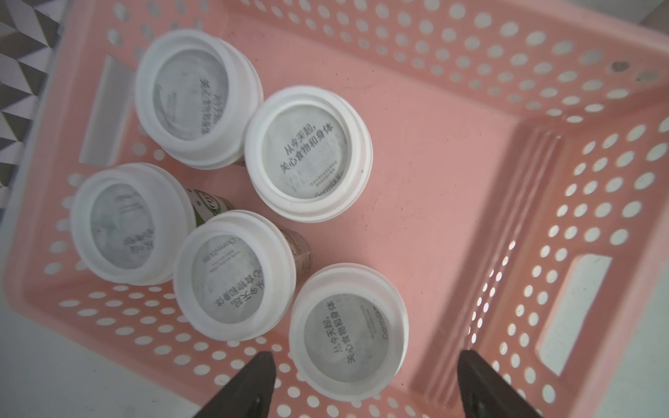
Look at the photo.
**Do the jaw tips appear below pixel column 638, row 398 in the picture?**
no

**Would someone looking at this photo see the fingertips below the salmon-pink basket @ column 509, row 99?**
yes

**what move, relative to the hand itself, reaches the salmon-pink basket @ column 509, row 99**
11.7 cm to the right, 8.6 cm up, 13.2 cm forward

